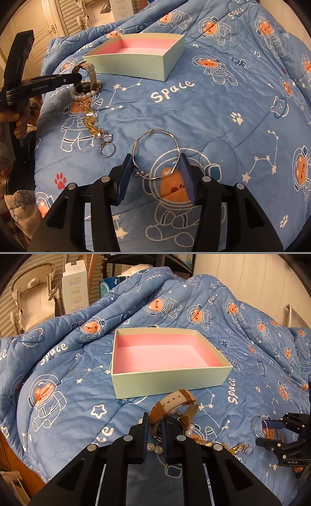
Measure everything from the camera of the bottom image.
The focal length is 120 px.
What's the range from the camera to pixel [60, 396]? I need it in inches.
5.6
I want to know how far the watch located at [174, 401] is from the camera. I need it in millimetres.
107
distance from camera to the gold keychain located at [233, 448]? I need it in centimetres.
12.4
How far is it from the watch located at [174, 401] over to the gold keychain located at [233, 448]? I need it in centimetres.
12.2
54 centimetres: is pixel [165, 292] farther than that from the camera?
no
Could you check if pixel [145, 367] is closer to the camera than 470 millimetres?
yes
